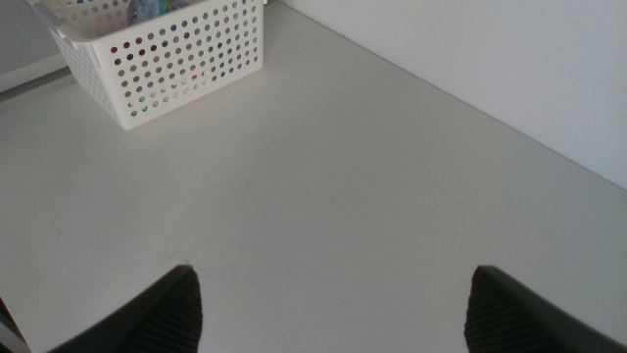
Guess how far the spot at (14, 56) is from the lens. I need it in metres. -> 0.645 metres
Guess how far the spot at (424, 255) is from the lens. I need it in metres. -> 0.482 metres
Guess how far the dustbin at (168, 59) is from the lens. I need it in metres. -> 0.562 metres
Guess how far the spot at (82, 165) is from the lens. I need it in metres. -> 0.560 metres
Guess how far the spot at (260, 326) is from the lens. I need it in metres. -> 0.423 metres
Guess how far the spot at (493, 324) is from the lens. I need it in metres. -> 0.102 metres
